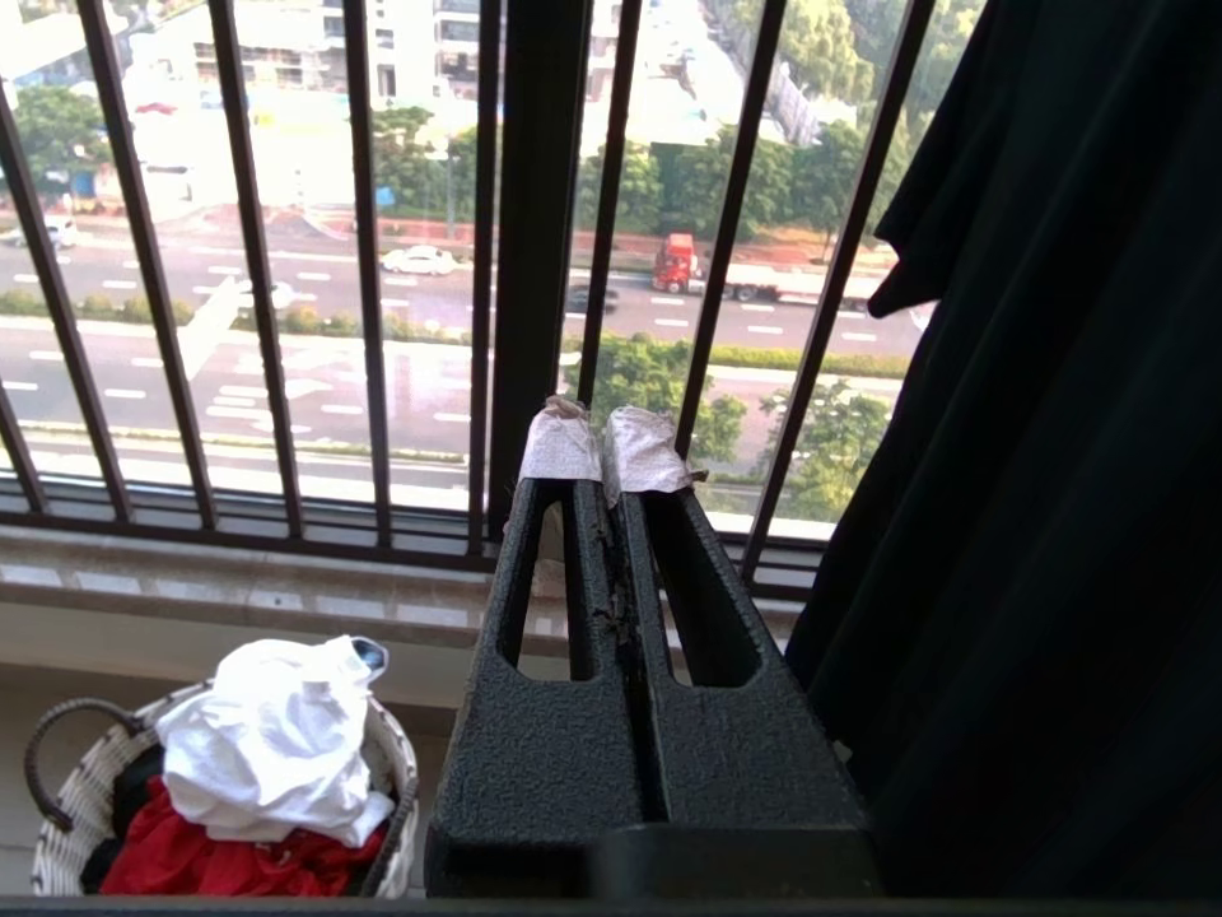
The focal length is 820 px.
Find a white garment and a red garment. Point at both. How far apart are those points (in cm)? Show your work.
White garment: at (266, 774), depth ≈ 77.9 cm
Red garment: at (176, 861), depth ≈ 79.1 cm
Offset in the image plane ≈ 12.9 cm
Depth offset = 79.1 − 77.9 = 1.2 cm
Straight-line distance = √(offset in the image plane² + depth offset²) = √(12.9² + 1.2²) = 13.0 cm
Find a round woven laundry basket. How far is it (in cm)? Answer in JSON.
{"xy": [74, 810], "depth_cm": 84.7}
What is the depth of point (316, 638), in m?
1.280
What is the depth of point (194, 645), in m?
1.359
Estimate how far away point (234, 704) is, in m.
0.824
